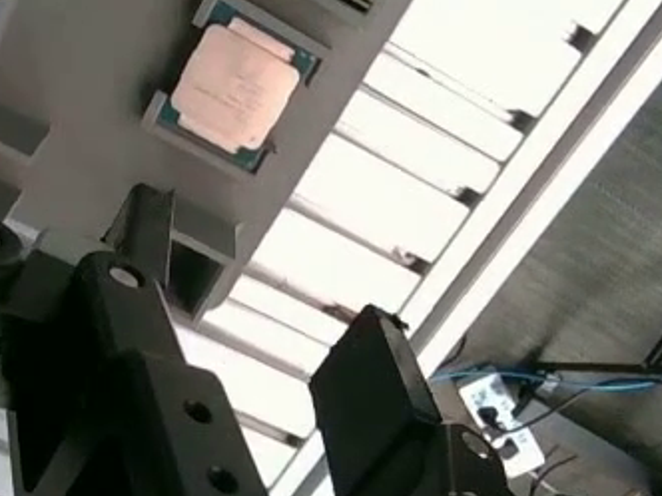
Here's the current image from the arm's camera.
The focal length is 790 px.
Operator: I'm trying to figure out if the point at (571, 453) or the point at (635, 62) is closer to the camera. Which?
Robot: The point at (635, 62), I think.
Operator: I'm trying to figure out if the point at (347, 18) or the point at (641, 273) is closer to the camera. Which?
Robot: The point at (347, 18), I think.
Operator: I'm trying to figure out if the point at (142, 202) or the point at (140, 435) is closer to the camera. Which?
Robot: The point at (140, 435), I think.
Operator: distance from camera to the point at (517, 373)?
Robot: About 1.382 m.
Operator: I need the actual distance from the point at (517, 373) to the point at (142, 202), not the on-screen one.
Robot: Looks like 1.307 m.
